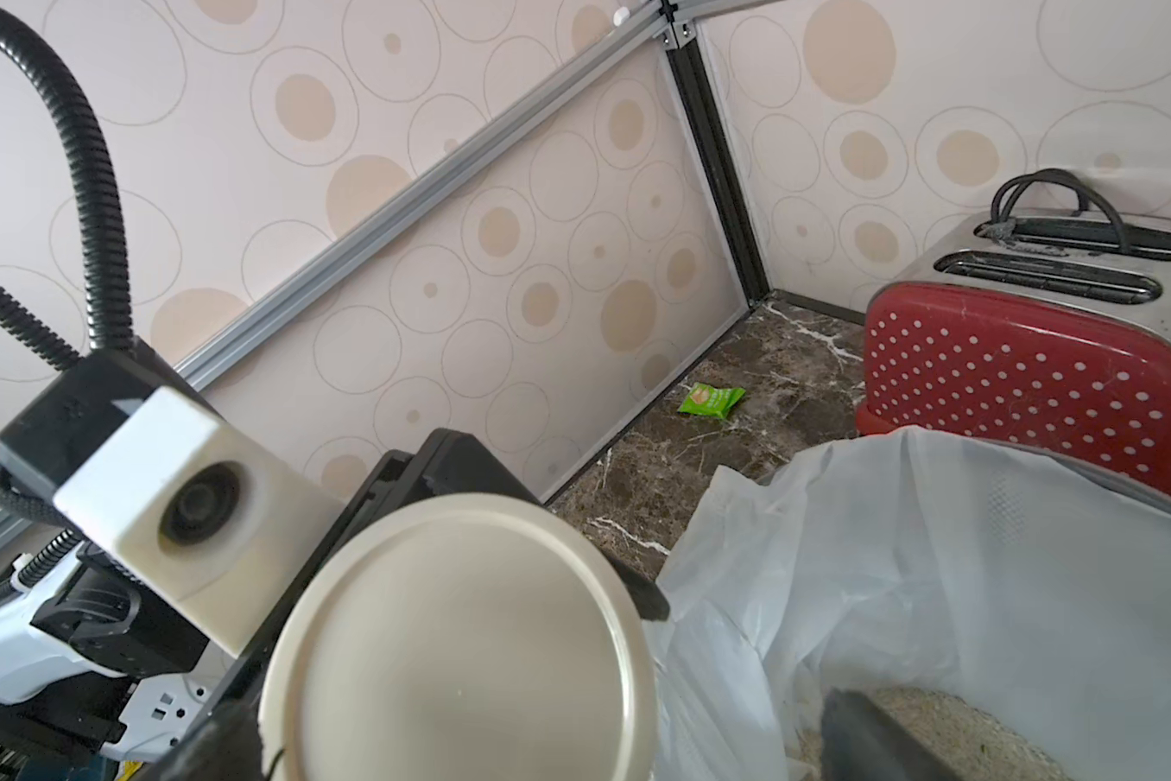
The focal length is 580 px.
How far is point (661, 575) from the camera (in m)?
0.33
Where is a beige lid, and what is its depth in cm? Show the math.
Position in the image: (455, 712)
Edge pixels: (261, 704), (655, 707)
Apparent size = sqrt((655 - 261)^2 + (707 - 704)^2) = 394 px
Actual size: about 8.1 cm
Distance = focal length * actual size / apparent size = 580 * 8.1 / 394 = 11.9 cm
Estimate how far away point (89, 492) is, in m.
0.12
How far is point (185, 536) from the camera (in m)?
0.13
